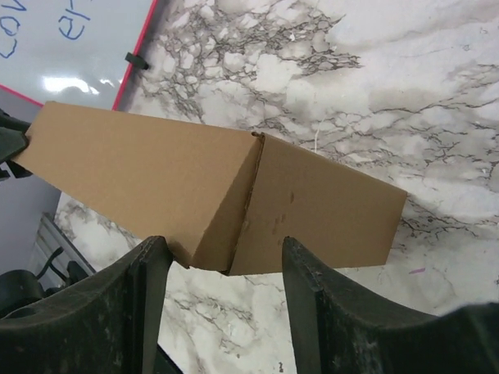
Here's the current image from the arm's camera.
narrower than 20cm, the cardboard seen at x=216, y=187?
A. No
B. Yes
B
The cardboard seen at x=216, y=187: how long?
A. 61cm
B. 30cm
B
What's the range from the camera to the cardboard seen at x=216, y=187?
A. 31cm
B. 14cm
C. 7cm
B
